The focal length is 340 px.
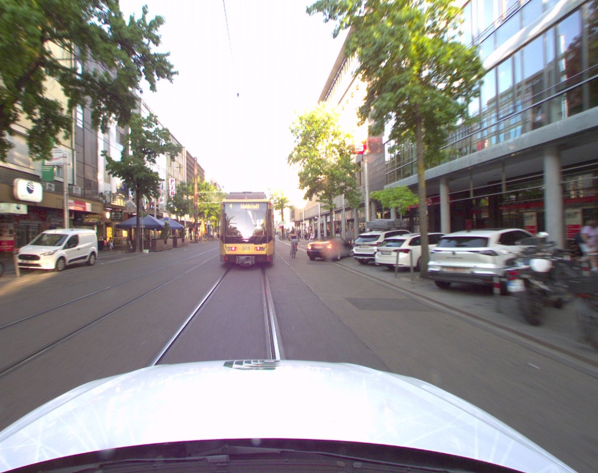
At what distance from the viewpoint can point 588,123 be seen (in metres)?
10.5

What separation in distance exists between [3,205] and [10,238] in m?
3.68

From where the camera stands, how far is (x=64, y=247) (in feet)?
45.0

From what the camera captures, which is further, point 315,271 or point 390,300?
point 315,271

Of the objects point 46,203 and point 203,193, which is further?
point 203,193

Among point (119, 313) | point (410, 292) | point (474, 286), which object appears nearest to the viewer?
point (119, 313)

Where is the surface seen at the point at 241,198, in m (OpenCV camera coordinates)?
(-2.60, -1.64, 14.72)

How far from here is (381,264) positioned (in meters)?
14.1

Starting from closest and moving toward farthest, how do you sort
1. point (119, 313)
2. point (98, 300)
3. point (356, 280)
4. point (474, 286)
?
point (119, 313), point (98, 300), point (474, 286), point (356, 280)

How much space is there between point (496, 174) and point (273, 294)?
45.1 ft

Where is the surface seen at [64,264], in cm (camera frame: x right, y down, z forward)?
(-1028, 124, 1364)

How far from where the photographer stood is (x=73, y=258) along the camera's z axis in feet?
47.2

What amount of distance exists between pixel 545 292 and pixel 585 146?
843 centimetres

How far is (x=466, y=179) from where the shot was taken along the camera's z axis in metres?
18.9

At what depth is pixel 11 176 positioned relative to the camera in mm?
16962

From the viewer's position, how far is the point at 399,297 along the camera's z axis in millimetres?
8825

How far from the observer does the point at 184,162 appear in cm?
6087

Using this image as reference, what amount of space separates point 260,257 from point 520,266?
9711mm

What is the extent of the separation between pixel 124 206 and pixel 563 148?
27273 mm

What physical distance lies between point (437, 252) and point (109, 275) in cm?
1116

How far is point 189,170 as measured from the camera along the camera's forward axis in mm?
65942

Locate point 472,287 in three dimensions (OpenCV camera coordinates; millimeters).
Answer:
(4576, 1361, 10164)

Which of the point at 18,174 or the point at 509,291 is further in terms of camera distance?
the point at 18,174
